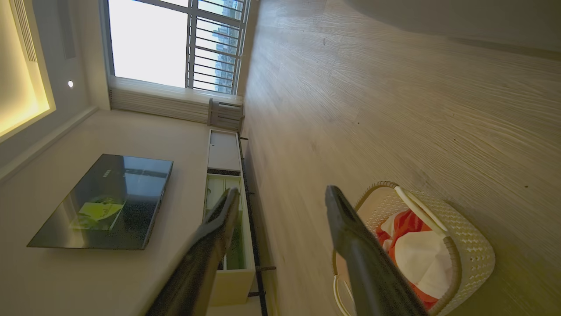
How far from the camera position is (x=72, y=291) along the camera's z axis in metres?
1.366

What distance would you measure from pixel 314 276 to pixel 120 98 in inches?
170.59

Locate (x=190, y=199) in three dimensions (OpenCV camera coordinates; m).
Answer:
(-0.938, 0.428, 2.288)

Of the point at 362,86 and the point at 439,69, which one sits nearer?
the point at 439,69

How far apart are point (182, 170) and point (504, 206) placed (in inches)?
111.13

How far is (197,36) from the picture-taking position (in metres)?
3.720

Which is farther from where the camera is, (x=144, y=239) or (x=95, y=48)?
(x=95, y=48)

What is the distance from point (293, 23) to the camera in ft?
5.128

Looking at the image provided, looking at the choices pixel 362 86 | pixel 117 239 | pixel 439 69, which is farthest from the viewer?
pixel 117 239

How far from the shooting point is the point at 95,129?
10.402 ft

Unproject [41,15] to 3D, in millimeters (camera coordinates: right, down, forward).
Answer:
(-3074, -1855, 2592)

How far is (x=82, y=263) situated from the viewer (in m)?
1.526

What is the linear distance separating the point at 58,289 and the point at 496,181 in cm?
224.3

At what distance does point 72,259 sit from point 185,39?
360.5cm

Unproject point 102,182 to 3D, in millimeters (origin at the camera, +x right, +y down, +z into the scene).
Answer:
(-1747, 234, 2102)

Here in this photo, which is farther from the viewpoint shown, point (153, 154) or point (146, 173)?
point (153, 154)

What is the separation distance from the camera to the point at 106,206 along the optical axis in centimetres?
187.5

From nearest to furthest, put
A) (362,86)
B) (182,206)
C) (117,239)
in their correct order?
(362,86) < (117,239) < (182,206)

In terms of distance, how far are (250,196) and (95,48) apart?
3.557m

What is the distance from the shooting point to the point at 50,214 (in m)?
1.789

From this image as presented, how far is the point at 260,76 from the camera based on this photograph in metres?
2.565

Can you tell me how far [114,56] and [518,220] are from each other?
5158 mm

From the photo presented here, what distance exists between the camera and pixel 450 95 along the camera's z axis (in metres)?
0.457
